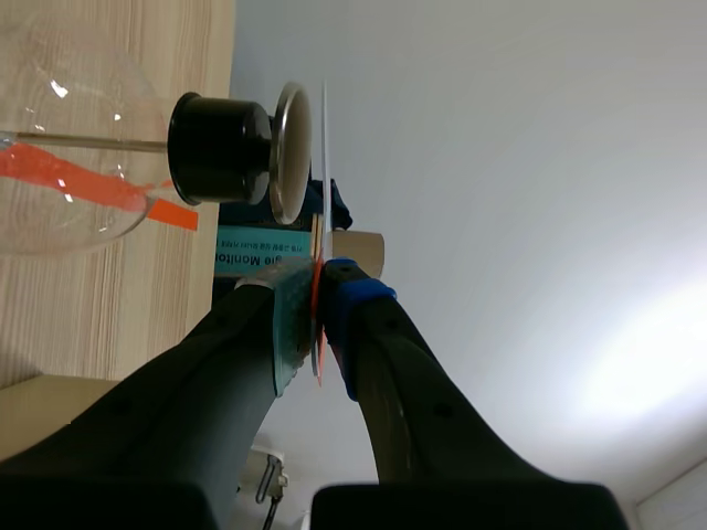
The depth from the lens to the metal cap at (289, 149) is 14.9 centimetres.
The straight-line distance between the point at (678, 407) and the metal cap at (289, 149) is 202.6 centimetres.
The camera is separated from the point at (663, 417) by 168.8 centimetres.
